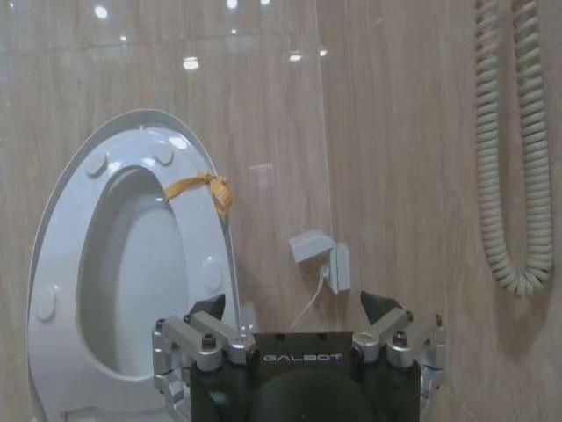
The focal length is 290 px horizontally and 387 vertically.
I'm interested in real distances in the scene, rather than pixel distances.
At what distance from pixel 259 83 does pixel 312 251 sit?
42.2 cm

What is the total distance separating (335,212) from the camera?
87.7 cm

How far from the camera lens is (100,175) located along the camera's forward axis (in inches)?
21.48

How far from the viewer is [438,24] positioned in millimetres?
388

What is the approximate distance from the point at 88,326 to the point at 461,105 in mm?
670

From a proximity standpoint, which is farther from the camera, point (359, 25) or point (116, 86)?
point (116, 86)

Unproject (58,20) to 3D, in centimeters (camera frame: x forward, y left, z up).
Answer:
(81.3, 65.4, 42.0)

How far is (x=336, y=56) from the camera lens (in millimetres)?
808

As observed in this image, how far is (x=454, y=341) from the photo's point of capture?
39.5cm

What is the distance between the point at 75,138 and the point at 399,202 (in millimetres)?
884

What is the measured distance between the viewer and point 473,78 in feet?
1.094

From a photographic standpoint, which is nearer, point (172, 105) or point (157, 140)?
point (157, 140)

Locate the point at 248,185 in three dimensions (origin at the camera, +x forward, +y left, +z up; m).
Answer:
(0.860, 0.109, 0.065)

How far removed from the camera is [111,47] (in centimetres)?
82.8

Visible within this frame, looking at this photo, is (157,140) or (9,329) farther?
(9,329)

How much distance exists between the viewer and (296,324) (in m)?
0.853

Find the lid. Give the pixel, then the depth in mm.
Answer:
(54, 202), 554 mm

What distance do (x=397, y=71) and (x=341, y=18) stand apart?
13.50 inches
